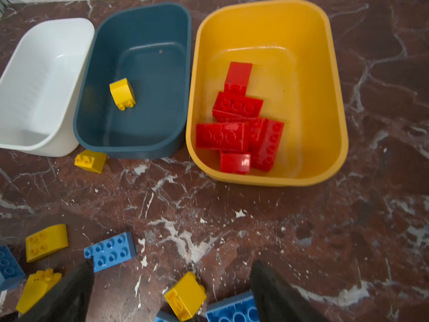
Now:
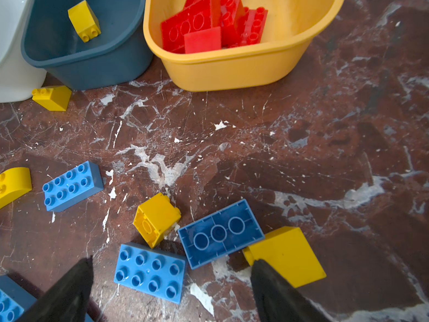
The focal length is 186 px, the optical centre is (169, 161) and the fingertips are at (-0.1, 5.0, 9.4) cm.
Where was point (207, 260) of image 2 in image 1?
out of view
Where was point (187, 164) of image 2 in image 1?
[211, 244]
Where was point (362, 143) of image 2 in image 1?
[354, 250]
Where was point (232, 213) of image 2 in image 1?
[251, 303]
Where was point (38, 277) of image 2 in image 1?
out of view
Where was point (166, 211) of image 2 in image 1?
[195, 292]
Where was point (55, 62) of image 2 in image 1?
[108, 150]
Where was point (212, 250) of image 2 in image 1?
out of view
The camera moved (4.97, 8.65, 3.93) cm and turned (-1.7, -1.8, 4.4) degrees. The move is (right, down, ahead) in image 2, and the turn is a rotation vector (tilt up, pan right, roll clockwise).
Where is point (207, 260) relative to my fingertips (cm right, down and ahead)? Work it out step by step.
Same point in image 1: out of view, so can't triangulate
Depth ~ 15.2 cm
Right of the camera ~ 3.2 cm
Down from the camera ~ 7.6 cm
From the fingertips = (right, down, depth) - fingertips = (3.2, 7.6, 15.2) - (-0.1, 5.0, 9.4) = (3.3, 2.6, 5.8) cm
Between the fingers? no
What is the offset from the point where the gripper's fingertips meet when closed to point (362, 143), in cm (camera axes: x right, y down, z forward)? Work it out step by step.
Same point in image 1: (354, 250)
Lens distortion: small, but non-square pixels can throw off triangulation
Depth ~ 16.5 cm
Right of the camera = (x - centre x) * depth / focal length = (362 - 169) * 16.5 / 186 = 17.1 cm
Down from the camera = (y - centre y) * depth / focal length = (143 - 161) * 16.5 / 186 = -1.6 cm
From the fingertips = (right, down, depth) - fingertips = (17.1, -1.6, 16.5) - (-0.1, 5.0, 9.4) = (17.2, -6.6, 7.1) cm
Between the fingers? no
